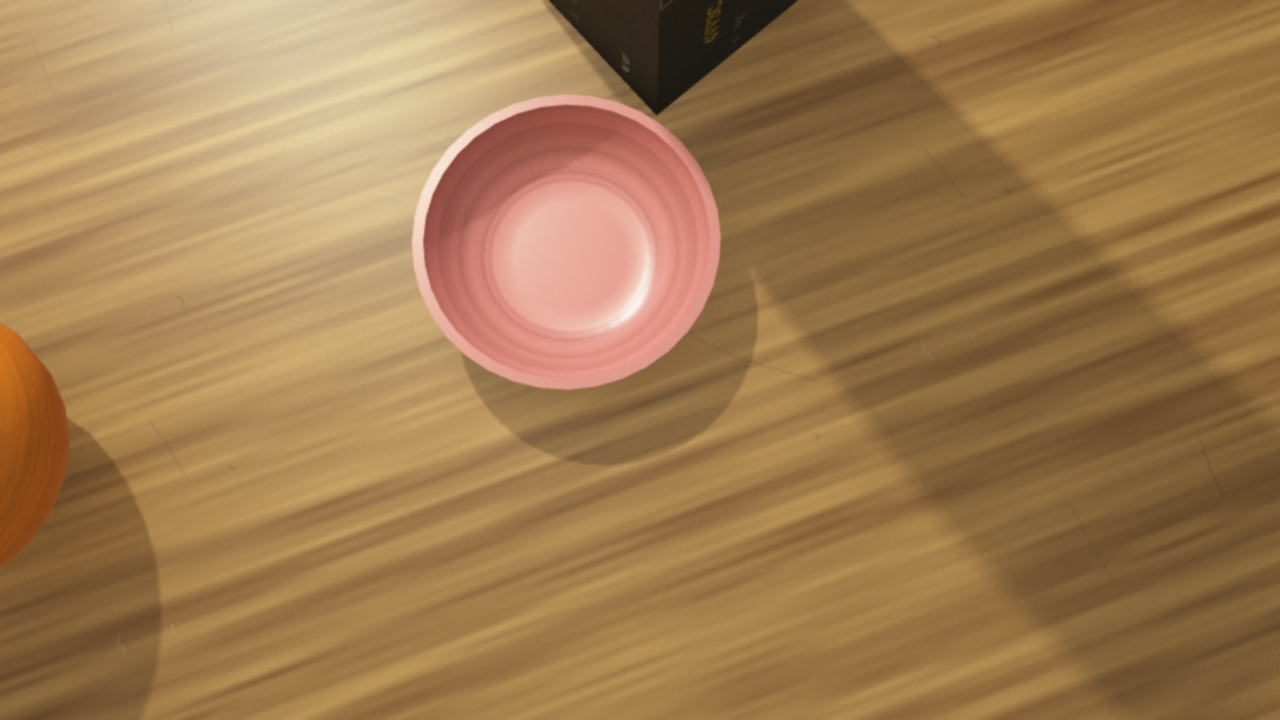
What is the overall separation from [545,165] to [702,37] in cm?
5.9

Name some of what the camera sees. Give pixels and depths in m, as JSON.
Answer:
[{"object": "bowl", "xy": [566, 242], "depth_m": 0.340}]

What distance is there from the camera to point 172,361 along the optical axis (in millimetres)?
337

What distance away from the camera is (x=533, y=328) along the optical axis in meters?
0.334

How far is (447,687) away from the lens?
31.8cm

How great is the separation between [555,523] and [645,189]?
100 millimetres

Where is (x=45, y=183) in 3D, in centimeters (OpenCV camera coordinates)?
(-17.8, -5.3, 34.9)

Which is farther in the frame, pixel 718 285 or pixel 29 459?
pixel 718 285

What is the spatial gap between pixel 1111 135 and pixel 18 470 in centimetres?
31.6

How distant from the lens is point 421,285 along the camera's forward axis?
1.052 feet

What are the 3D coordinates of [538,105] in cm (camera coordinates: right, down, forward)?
(-2.9, -7.3, 33.2)

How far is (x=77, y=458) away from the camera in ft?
1.087

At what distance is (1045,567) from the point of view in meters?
0.324

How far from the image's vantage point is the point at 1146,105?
0.353 meters

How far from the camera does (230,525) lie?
1.073ft

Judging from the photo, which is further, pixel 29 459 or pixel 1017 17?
pixel 1017 17

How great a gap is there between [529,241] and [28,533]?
6.03 inches

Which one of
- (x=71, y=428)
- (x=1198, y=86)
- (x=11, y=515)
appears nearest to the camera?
(x=11, y=515)
